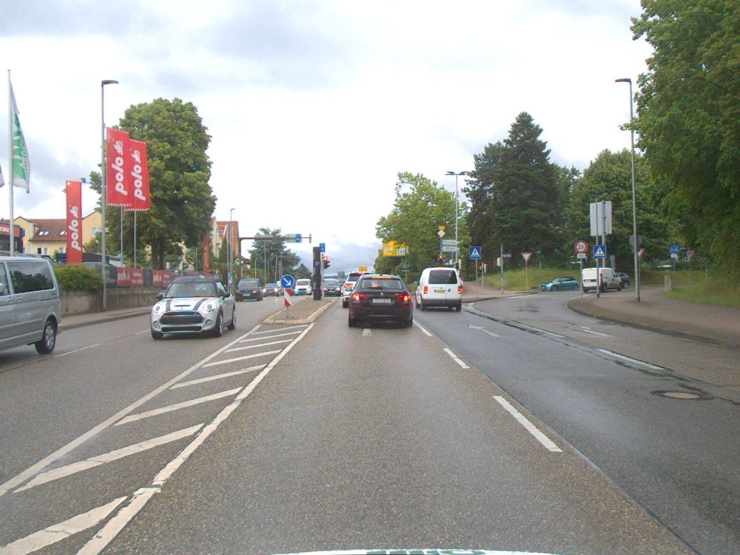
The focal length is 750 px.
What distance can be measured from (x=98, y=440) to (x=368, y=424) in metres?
2.59

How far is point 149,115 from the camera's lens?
69.0 meters

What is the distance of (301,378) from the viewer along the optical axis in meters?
10.9

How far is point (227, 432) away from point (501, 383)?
4.61 meters

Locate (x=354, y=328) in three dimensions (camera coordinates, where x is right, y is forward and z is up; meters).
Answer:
(-0.45, 20.82, -1.36)

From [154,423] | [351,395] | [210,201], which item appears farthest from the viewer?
[210,201]

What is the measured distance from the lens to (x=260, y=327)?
72.8 feet

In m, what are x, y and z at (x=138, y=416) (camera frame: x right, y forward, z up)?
(-2.55, 8.31, -1.46)

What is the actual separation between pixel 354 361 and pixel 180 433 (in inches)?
234

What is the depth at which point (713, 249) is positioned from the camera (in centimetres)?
3676

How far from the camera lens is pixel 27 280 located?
14904 mm

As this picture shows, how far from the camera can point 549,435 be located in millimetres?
7087

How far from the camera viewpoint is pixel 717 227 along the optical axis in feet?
130

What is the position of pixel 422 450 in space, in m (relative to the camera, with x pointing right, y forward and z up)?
(0.47, 6.59, -1.45)

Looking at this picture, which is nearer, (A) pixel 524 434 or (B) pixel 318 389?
(A) pixel 524 434

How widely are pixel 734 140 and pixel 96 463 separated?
26066 millimetres

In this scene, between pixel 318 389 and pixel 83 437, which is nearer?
pixel 83 437

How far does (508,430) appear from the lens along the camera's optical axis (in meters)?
7.37

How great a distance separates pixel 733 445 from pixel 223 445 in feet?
15.1

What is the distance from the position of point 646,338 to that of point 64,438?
46.5 feet

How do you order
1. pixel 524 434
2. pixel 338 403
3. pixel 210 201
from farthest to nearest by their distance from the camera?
pixel 210 201 → pixel 338 403 → pixel 524 434

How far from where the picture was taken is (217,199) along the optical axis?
230 feet
